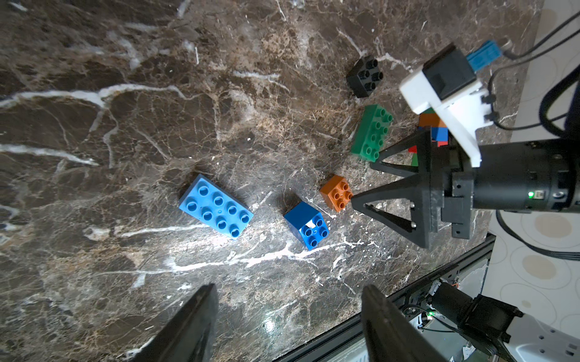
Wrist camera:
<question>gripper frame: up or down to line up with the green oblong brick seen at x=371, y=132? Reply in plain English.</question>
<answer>In the gripper's own frame, pointing straight at the green oblong brick seen at x=371, y=132 requires the gripper to move up.</answer>
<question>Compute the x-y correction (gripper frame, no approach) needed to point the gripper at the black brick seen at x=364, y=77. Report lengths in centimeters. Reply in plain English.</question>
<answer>The in-plane displacement from the gripper axis to the black brick seen at x=364, y=77 amounts to 8.9 centimeters to the right and 8.2 centimeters up.</answer>
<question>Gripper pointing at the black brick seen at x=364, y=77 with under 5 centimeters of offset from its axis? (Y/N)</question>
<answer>N</answer>
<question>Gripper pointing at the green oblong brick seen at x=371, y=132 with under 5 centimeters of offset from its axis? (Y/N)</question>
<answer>N</answer>
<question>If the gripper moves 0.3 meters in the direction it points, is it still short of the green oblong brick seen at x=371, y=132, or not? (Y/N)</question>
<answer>N</answer>
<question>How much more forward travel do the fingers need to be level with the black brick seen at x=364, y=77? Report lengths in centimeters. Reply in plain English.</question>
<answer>Along the gripper's pointing direction, the black brick seen at x=364, y=77 lies ahead of the fingertips by 19.8 centimeters.</answer>
